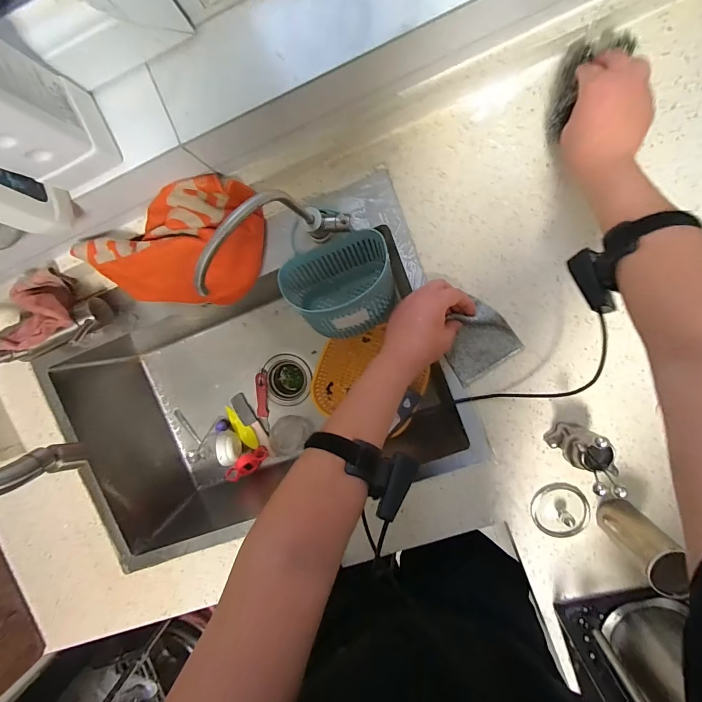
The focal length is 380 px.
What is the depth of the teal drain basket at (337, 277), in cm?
56.2
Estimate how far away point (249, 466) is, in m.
0.78
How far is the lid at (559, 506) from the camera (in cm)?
53.0
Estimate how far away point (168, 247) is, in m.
0.47
